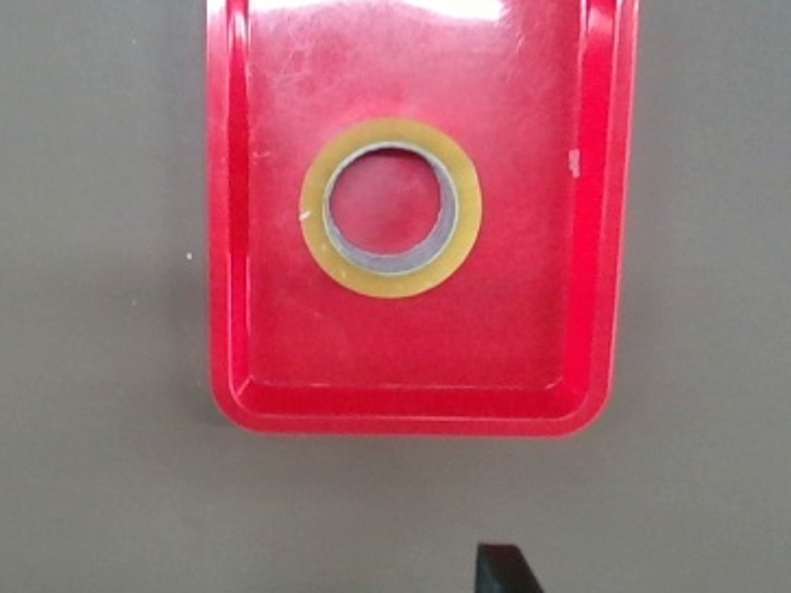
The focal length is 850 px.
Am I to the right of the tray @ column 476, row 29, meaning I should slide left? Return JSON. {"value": false}
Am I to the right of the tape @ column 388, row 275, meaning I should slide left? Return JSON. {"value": false}
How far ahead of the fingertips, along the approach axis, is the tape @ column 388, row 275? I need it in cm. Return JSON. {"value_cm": 37.3}
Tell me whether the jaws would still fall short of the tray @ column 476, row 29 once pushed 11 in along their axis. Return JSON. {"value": true}
